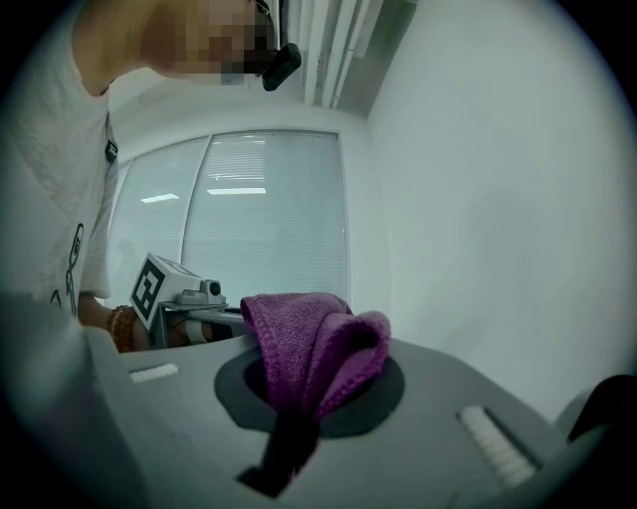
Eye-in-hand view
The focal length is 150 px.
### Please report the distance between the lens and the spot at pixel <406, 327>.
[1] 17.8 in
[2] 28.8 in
2

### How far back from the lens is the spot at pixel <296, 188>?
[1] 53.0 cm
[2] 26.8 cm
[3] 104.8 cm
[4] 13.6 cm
3

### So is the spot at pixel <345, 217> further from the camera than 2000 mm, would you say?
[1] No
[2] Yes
1

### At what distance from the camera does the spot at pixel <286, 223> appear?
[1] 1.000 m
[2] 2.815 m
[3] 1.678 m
1

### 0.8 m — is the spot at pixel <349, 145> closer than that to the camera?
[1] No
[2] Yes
1

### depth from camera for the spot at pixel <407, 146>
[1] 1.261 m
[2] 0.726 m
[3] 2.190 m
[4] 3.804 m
2

